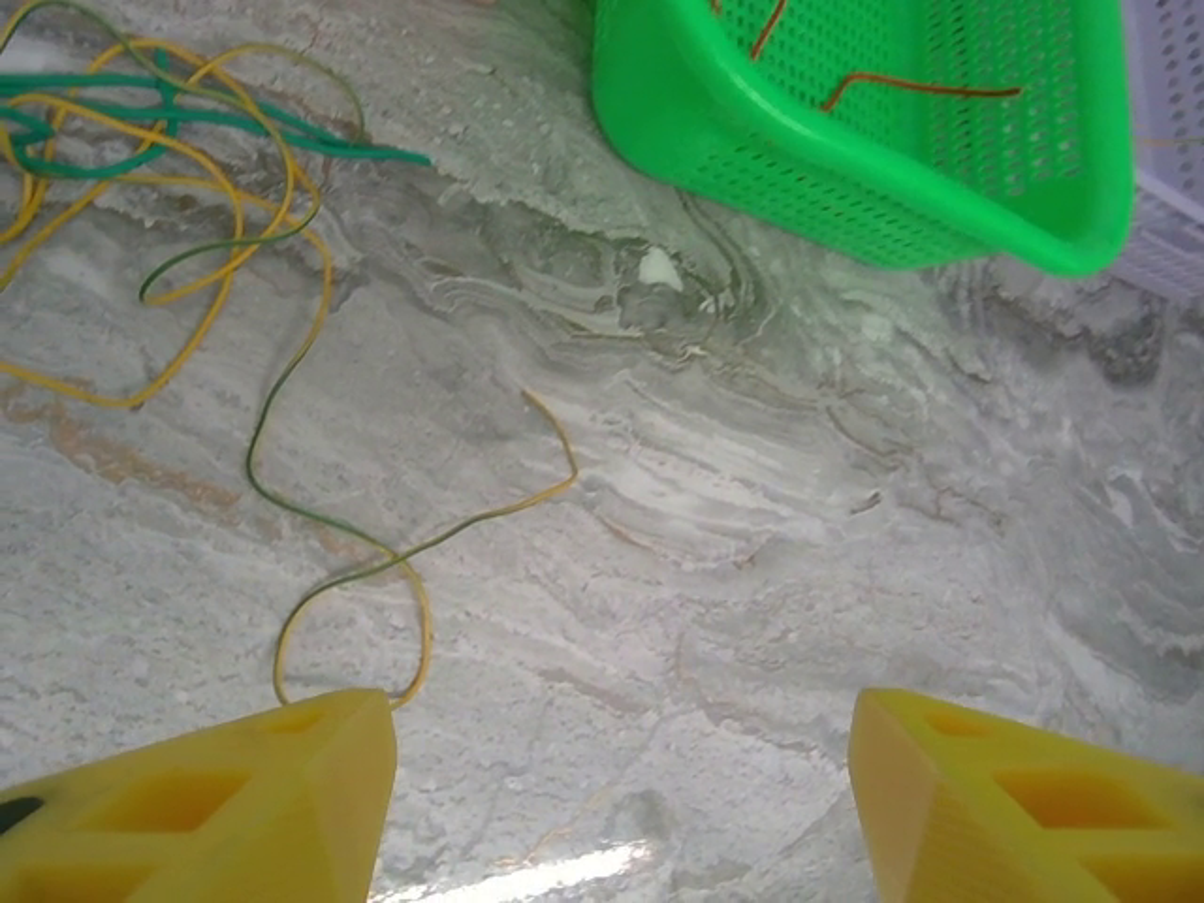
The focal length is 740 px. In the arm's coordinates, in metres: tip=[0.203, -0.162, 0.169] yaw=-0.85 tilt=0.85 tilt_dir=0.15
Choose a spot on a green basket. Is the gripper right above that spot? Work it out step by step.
Green basket: pixel (905, 179)
Where the gripper would land: (353, 670)
Gap right in the image ≈ 0.143 m
Gap up in the image ≈ 0.158 m
Image right, in the arm's axes = (cos(yaw), sin(yaw)) = (cos(-0.85), sin(-0.85)) = (0.660, -0.751)
Image up, in the arm's axes = (-sin(yaw), cos(yaw)) = (0.751, 0.660)
Move = gap right × image right + gap up × image up = 0.143 × (0.660, -0.751) + 0.158 × (0.751, 0.660) = (0.213, -0.003) m
Goal = tip + move = (0.203, -0.162) + (0.213, -0.003) = (0.416, -0.165) m
Distance to move = √(0.213² + (-0.003)²) = 0.213 m
Lined up (within 0.02 m)? 0.213 ≥ 0.02, so no
